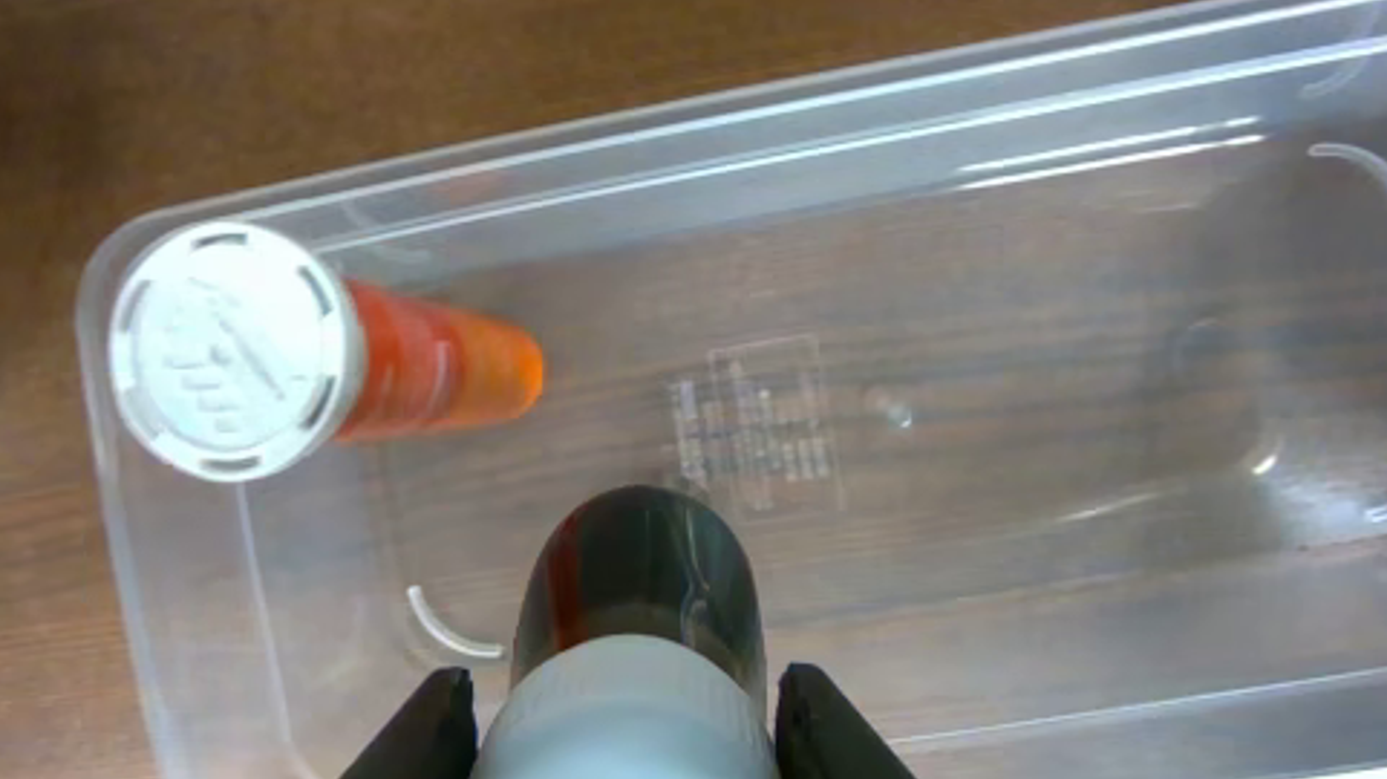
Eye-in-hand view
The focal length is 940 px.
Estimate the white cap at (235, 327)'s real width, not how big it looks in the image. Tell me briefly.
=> Close to 1.4 in.
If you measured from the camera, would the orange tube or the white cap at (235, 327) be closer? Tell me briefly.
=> It looks like the white cap is nearer.
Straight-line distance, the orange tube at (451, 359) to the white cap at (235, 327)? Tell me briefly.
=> Somewhere around 2.1 in.
